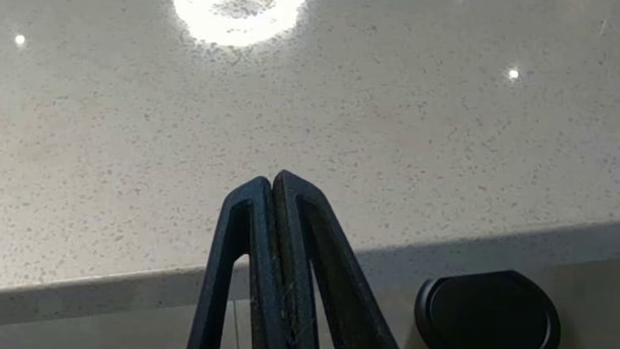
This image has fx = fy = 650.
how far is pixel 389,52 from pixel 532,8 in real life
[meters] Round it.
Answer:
0.13 m
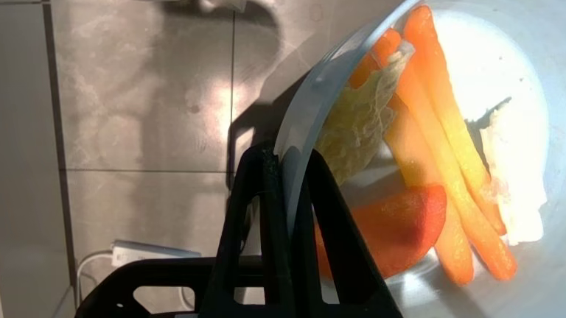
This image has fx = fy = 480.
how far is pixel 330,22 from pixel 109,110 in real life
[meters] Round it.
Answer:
0.50 m
